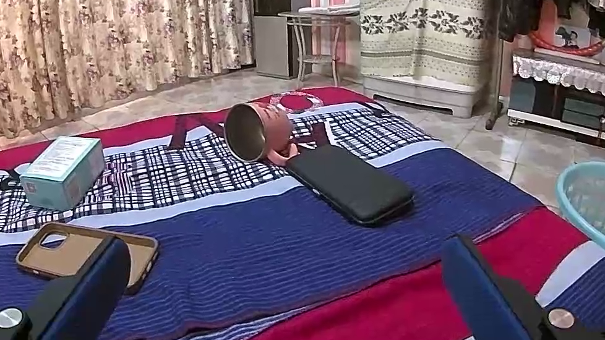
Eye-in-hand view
Question: If the pink mug and the black wallet traded places in a tray, with the black wallet moving to where the pink mug is, which way in the image would the black wallet move, left or right?
Answer: left

Question: Which way does the black wallet slide in the picture if it's pulled toward the pink mug, right or left?
Answer: left

Question: After the wrist spins the camera 360 degrees about its viewing axis, where does the teal box @ (68, 166) appear, right or left?
Answer: left

Question: Relative to the teal box @ (68, 166), is the camera's pointing error a rightward one?
Answer: yes

